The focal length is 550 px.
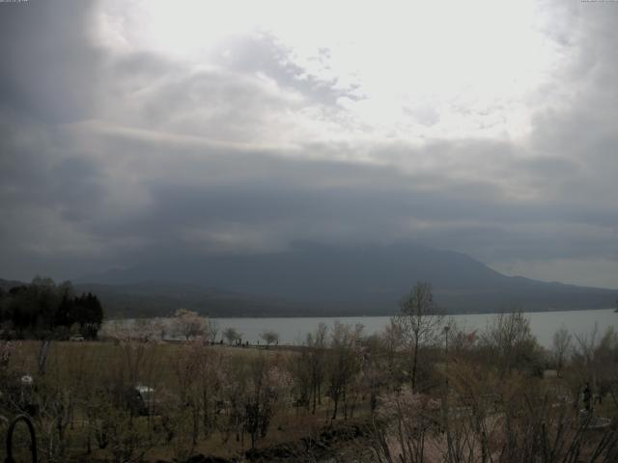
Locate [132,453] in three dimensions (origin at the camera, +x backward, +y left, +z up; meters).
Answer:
(-26.73, 8.55, -10.80)

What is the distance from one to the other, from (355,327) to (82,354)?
27904 mm

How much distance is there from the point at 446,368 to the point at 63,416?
2738 centimetres

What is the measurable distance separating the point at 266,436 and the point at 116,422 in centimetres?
1209

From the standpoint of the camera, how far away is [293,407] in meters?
42.8

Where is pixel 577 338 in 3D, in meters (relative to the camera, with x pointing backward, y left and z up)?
(-60.34, -29.46, -11.69)

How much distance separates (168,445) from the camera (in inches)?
1177

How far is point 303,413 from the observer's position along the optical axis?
41531mm

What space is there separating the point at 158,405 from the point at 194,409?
139 inches

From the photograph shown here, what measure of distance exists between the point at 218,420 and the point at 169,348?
56.3 ft

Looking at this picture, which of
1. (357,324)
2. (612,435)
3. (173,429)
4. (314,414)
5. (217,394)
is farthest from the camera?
(357,324)

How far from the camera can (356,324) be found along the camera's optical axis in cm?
5650

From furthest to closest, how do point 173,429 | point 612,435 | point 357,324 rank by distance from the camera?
1. point 357,324
2. point 173,429
3. point 612,435

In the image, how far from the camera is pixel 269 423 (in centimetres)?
3603

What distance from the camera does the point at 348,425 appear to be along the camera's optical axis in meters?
38.4

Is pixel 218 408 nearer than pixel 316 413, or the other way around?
pixel 218 408

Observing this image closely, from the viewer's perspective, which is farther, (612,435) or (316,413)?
(316,413)

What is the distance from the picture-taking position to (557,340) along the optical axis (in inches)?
2808

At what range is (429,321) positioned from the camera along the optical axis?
47.9m

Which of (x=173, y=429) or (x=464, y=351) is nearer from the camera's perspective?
(x=173, y=429)

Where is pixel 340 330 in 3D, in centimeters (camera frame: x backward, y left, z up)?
(-4797, -273, -862)

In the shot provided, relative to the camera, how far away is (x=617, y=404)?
37281 mm

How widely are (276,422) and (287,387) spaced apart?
3964mm
